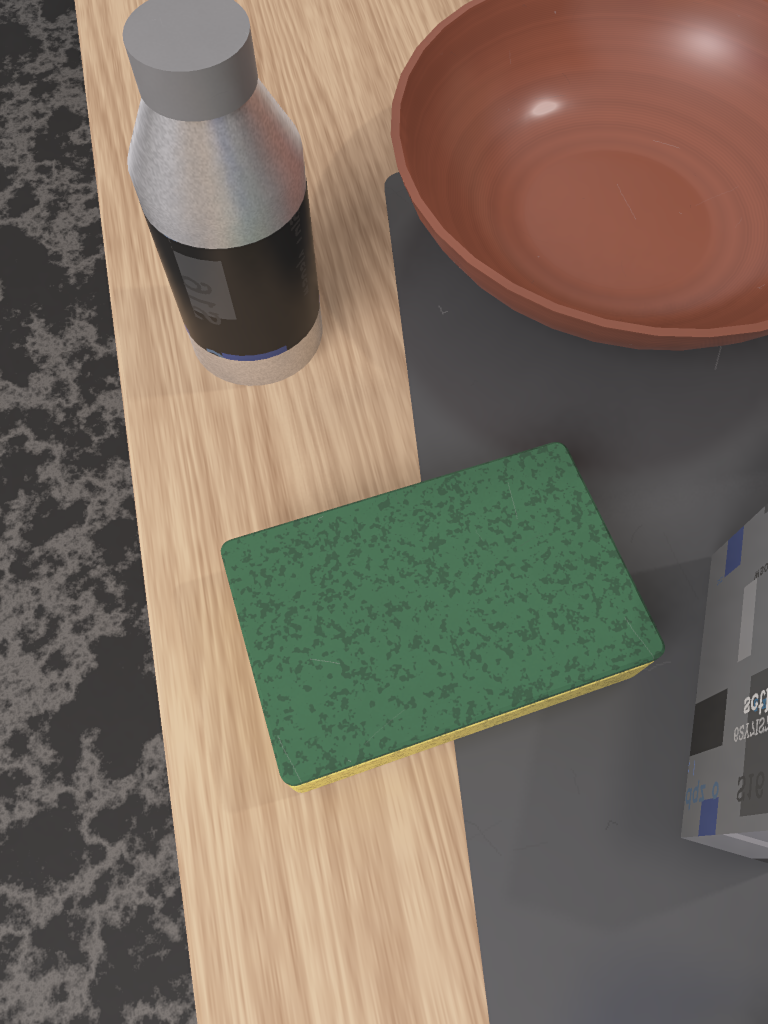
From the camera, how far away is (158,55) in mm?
178

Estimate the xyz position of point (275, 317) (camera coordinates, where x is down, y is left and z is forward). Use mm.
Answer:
(-62, 35, 246)

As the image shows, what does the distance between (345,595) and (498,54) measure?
9.23 inches

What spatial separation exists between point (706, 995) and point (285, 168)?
0.243 m

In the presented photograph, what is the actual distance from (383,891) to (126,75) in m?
0.347

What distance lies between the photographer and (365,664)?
20.5 centimetres

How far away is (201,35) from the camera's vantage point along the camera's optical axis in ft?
0.593

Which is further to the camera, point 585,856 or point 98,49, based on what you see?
point 98,49

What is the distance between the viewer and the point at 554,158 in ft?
1.037

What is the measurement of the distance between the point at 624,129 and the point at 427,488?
0.201 metres

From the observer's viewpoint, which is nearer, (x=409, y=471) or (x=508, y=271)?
(x=409, y=471)

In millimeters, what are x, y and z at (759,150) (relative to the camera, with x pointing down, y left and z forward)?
(-144, -150, 306)

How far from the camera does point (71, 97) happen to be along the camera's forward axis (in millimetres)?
1667

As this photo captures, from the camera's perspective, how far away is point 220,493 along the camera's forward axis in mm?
257

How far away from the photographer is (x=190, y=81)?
0.178 m

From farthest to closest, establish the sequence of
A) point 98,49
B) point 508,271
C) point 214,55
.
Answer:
point 98,49, point 508,271, point 214,55

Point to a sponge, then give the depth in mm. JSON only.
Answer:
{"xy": [433, 613], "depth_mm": 211}

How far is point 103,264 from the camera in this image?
147.3 cm
